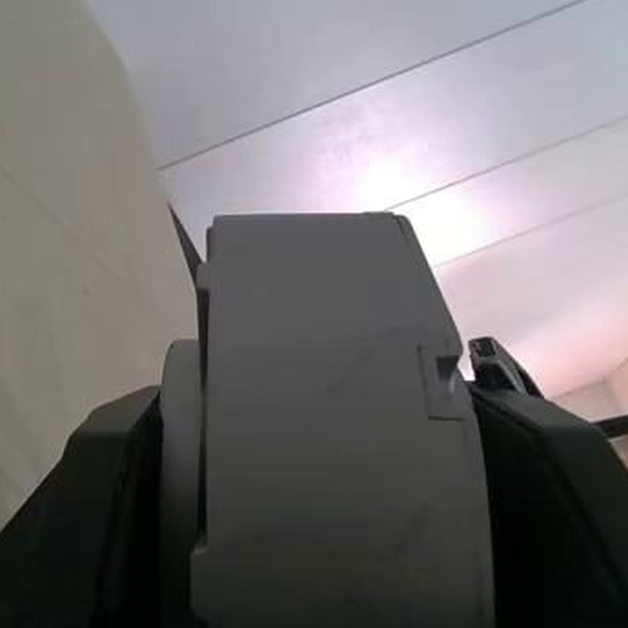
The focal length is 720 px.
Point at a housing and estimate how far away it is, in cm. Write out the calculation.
Pixel: (326, 506)
Opposite edges: (206, 496), (486, 496)
Size in the image = 486 - 206 = 280 px
Physical size ~ 2.9 cm
Distance = focal length * physical size / size in the image = 720 * 2.9 / 280 = 7.5 cm
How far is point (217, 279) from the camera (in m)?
0.092
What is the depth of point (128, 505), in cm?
7.3
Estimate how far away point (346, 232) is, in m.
0.103
